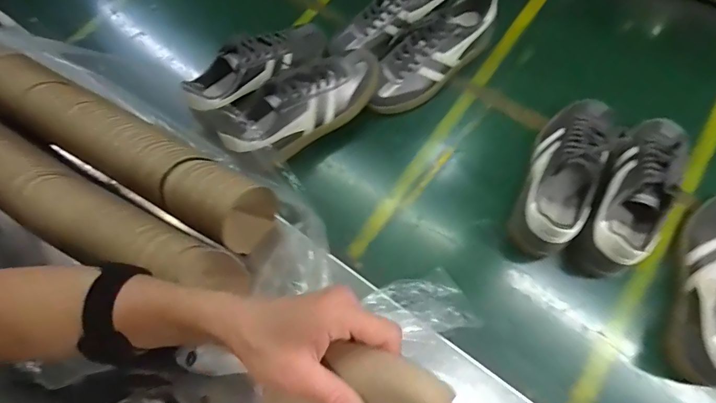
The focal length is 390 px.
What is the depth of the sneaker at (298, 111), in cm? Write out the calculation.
Edge pixels: (228, 149), (375, 59)
Actual span across the view ≈ 26.2 cm
Apparent span = √((375 - 228)² + (149 - 59)²) = 172 px
Depth = focal length × actual span / apparent span = 390 × 26.2 / 172 = 59.4 cm
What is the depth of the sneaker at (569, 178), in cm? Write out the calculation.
Edge pixels: (591, 99), (532, 257)
Actual span across the view ≈ 24.0 cm
Apparent span = √((591 - 532)² + (257 - 99)²) = 169 px
Depth = focal length × actual span / apparent span = 390 × 24.0 / 169 = 55.4 cm
